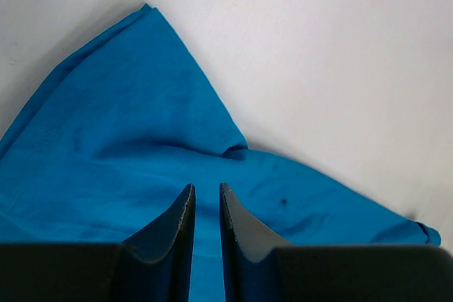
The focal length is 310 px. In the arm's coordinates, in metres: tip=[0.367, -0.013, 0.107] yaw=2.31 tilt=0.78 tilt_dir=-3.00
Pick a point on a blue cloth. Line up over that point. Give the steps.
Blue cloth: at (125, 125)
Spot straight below the gripper: (149, 151)
Gap right in the image ≈ -0.014 m
Gap up in the image ≈ 0.019 m
Image right, in the arm's axes = (cos(yaw), sin(yaw)) = (cos(2.31), sin(2.31)) = (-0.674, 0.739)
Image up, in the arm's axes = (-sin(yaw), cos(yaw)) = (-0.739, -0.674)
Move = gap right × image right + gap up × image up = -0.014 × (-0.674, 0.739) + 0.019 × (-0.739, -0.674) = (-0.005, -0.023) m
New position = tip + move = (0.367, -0.013) + (-0.005, -0.023) = (0.362, -0.036) m
Distance to move = √((-0.005)² + (-0.023)²) = 0.024 m
Lined up before moving (within 0.02 m)? 0.024 ≥ 0.02, so no
